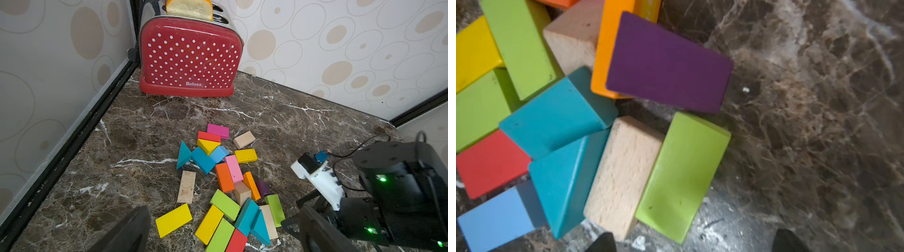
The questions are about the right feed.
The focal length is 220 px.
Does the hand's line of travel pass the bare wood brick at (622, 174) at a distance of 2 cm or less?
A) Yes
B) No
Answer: B)
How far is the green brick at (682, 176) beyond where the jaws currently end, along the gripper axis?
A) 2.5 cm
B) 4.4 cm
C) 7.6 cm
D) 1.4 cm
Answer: A)
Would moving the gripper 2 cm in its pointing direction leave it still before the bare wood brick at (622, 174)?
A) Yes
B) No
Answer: A)
